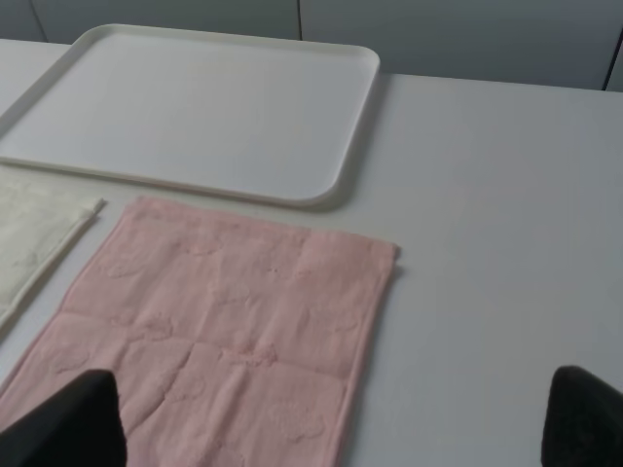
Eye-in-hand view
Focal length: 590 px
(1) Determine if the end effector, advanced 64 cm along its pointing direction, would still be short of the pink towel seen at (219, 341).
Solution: no
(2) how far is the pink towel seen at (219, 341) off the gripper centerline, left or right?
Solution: left 6.2 cm
